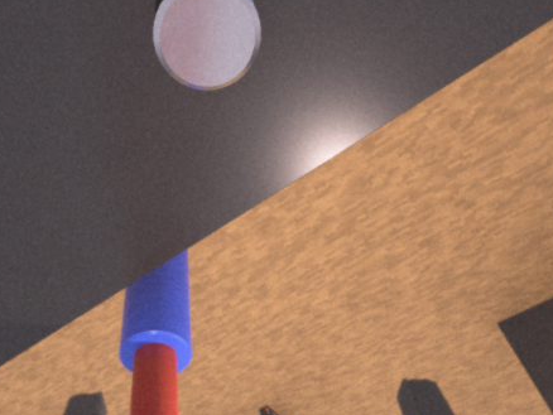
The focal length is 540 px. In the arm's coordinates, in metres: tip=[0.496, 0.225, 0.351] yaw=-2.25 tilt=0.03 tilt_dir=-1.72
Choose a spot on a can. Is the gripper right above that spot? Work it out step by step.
Can: pixel (206, 34)
Going straight down, the gripper lands at: (204, 38)
Offset right in the picture ≈ 0.002 m
Offset up in the picture ≈ 0.002 m
Picture right, in the arm's axes = (cos(yaw), sin(yaw)) = (cos(-2.25), sin(-2.25)) = (-0.628, -0.778)
Picture up, in the arm's axes = (-sin(yaw), cos(yaw)) = (0.778, -0.628)
Move = offset right × picture right + offset up × picture up = 0.002 × (-0.628, -0.778) + 0.002 × (0.778, -0.628) = (0.000, -0.003) m
Goal = tip + move = (0.496, 0.225) + (0.000, -0.003) = (0.496, 0.222) m
Length of the move = √(0.000² + (-0.003)²) = 0.003 m
Lined up (within 0.02 m)? 0.003 < 0.02, so yes
